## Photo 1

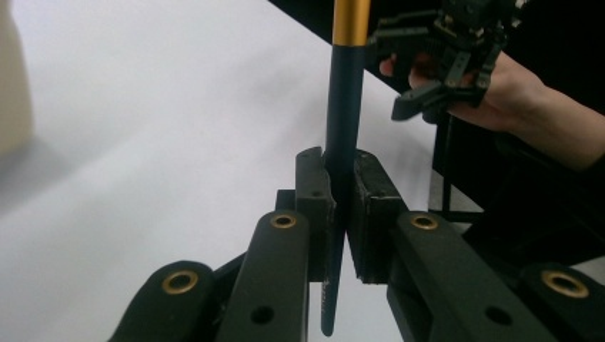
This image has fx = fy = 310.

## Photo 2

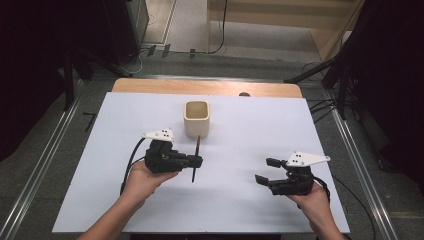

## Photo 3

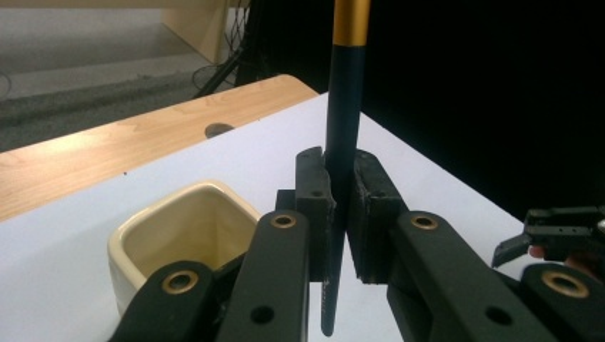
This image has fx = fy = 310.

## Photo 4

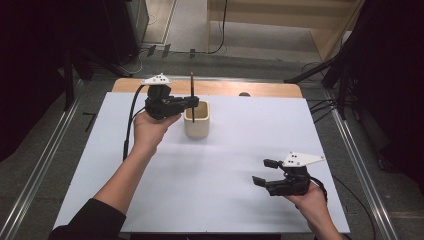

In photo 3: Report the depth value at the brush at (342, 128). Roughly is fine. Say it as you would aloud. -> Nine centimetres
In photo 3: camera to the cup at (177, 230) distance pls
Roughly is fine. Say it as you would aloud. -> Twenty-one centimetres
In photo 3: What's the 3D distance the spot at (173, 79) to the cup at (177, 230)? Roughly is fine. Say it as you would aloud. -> One hundred sixty-nine centimetres
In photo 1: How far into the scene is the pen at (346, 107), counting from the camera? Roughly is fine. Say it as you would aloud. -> Nine centimetres
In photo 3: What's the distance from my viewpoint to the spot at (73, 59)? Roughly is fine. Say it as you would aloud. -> One hundred fifty-four centimetres
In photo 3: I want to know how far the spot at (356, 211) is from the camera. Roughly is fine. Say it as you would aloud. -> Nine centimetres
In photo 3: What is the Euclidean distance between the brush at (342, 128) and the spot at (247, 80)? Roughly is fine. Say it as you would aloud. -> One hundred sixty-four centimetres
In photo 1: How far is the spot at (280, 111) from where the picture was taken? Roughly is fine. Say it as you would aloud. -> Thirty-three centimetres
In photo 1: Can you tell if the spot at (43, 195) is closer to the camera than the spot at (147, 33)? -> Yes
